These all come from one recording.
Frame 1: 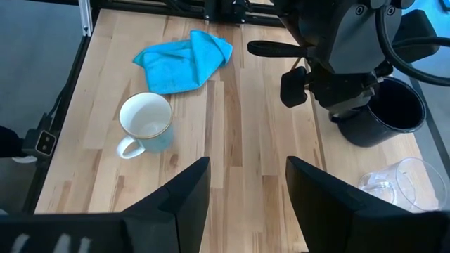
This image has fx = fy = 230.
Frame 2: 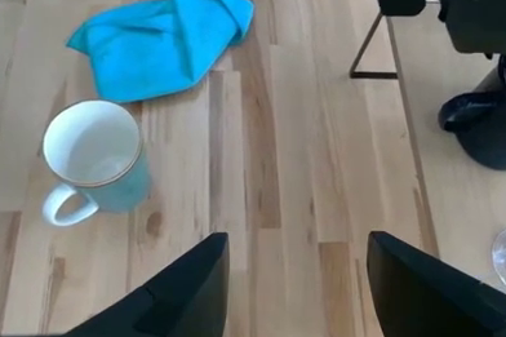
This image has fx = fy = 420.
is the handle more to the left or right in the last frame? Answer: right
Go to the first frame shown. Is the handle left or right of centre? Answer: left
